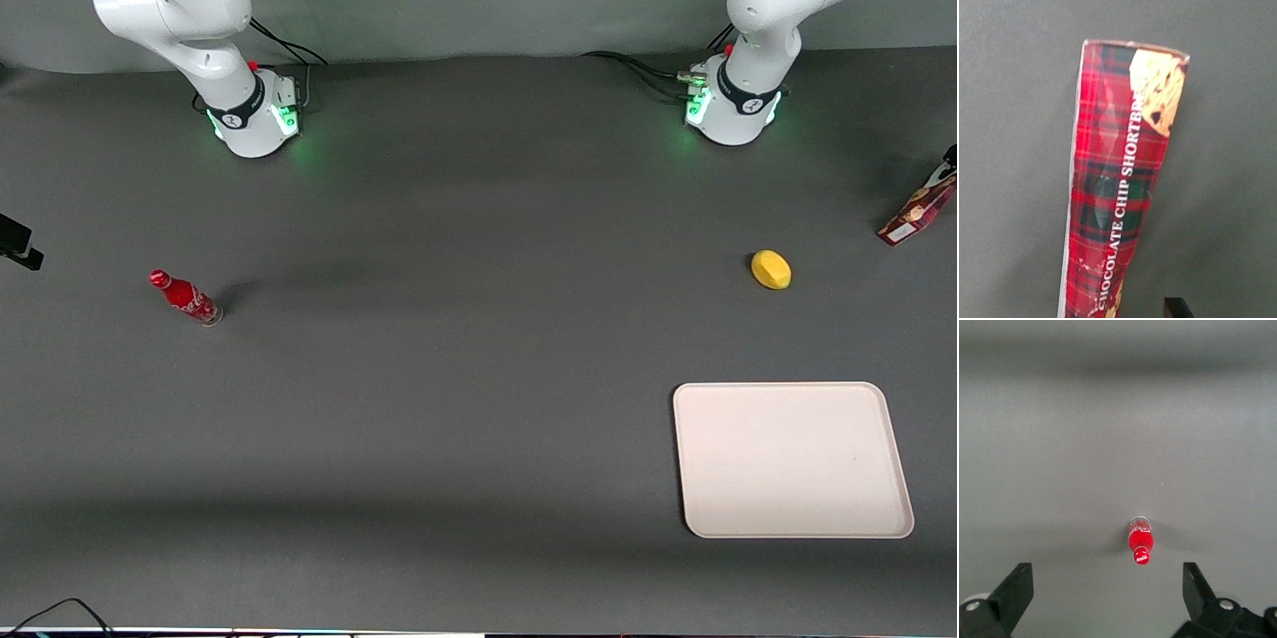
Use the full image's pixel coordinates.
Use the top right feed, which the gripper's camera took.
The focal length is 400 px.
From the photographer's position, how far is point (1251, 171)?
25.9 centimetres

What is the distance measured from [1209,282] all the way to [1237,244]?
0.105 feet

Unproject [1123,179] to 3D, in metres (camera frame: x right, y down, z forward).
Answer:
(0.002, 0.008, 0.152)

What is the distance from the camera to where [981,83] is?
224 mm

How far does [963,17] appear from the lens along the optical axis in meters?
0.217

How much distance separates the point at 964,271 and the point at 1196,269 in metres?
0.151

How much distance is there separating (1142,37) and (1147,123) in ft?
0.330

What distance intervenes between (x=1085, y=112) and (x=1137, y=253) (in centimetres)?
13.3

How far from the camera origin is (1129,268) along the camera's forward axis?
0.258 meters

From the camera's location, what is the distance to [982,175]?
23.2 cm

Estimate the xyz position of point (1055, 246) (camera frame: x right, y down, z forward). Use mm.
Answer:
(-40, 55, 247)

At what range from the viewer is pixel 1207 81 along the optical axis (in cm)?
24.5

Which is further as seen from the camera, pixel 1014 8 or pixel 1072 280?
pixel 1014 8

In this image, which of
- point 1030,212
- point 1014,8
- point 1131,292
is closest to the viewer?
point 1014,8

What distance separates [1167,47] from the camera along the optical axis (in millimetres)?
238

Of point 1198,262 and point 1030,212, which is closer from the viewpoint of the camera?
point 1030,212

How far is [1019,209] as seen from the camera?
0.239 m
